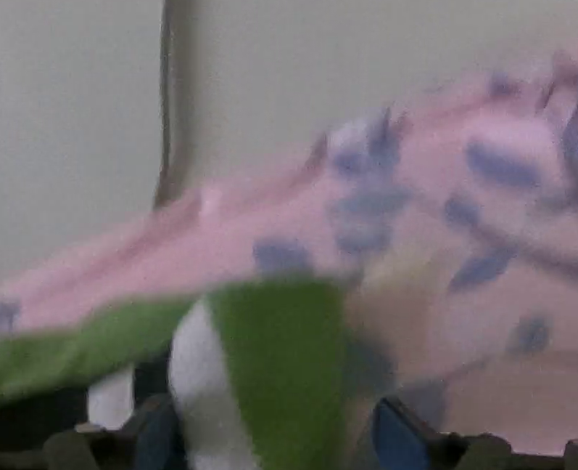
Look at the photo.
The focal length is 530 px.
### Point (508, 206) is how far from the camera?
245mm

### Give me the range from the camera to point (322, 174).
319mm

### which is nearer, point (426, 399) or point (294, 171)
point (426, 399)

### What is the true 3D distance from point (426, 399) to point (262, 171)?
186mm

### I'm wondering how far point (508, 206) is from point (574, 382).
106mm

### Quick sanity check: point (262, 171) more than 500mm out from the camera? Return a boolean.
false

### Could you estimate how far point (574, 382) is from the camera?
159mm

